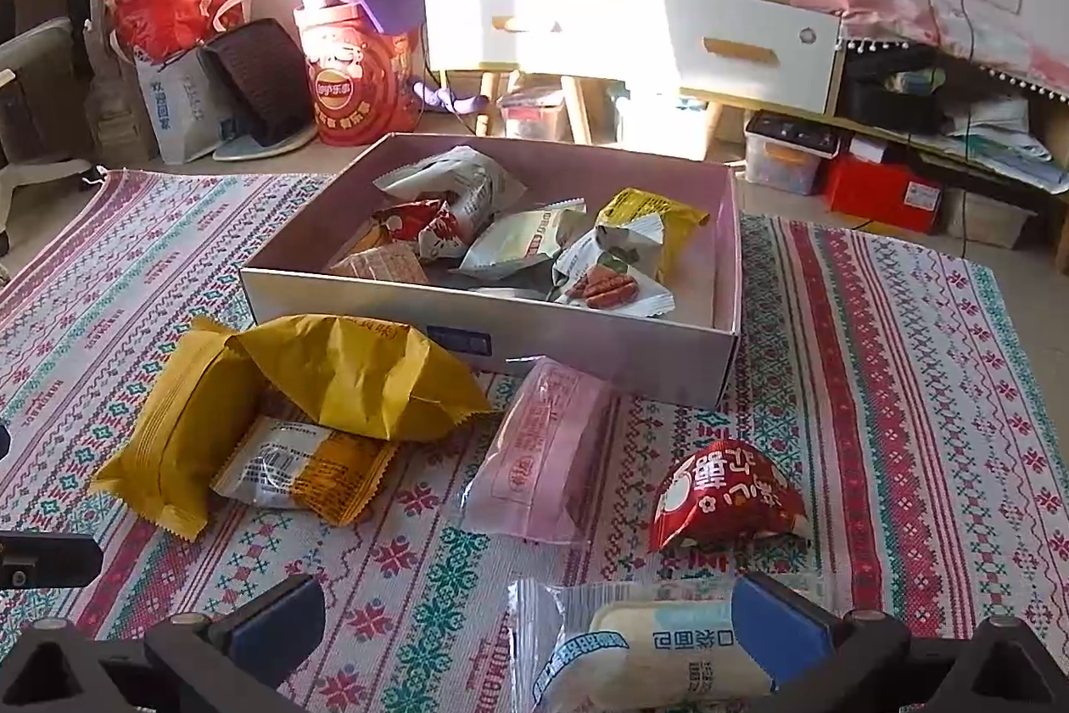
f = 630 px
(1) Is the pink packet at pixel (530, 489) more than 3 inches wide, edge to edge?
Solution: No.
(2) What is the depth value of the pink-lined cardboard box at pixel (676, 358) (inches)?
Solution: Measured from the camera, the pink-lined cardboard box at pixel (676, 358) is 10.7 inches away.
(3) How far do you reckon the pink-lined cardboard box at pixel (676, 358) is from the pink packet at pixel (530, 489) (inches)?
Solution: distance from the pink-lined cardboard box at pixel (676, 358) to the pink packet at pixel (530, 489) is roughly 3.8 inches
